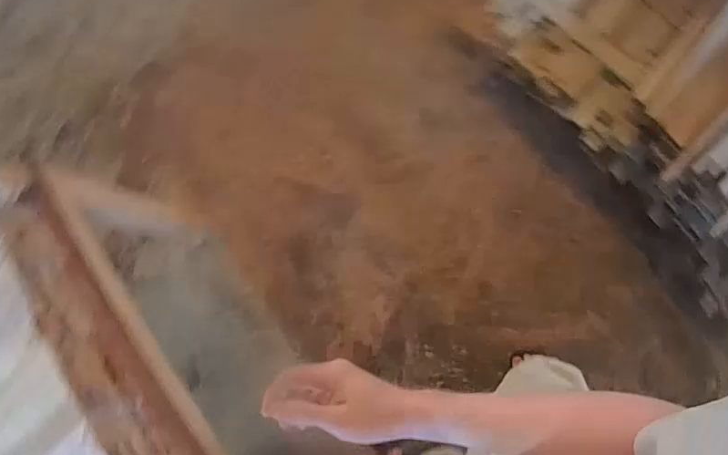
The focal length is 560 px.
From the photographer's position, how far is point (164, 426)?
74.2 centimetres

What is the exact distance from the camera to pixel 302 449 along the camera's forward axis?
1410 millimetres

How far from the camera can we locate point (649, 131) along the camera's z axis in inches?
39.40

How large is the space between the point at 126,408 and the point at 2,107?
5.834ft

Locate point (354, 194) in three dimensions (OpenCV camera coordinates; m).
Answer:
(-0.025, -0.088, 1.515)

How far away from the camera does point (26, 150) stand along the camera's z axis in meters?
1.85

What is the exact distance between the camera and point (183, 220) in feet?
5.39

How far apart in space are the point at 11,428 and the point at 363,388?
570 millimetres

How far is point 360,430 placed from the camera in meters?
0.46

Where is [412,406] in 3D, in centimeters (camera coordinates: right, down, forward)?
(4.3, 15.0, 45.8)

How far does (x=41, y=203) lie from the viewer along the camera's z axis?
871mm

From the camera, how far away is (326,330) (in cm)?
144.8

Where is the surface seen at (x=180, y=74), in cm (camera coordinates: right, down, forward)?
(-60.3, -52.3, 177.0)

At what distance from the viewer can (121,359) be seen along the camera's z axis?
0.77 meters
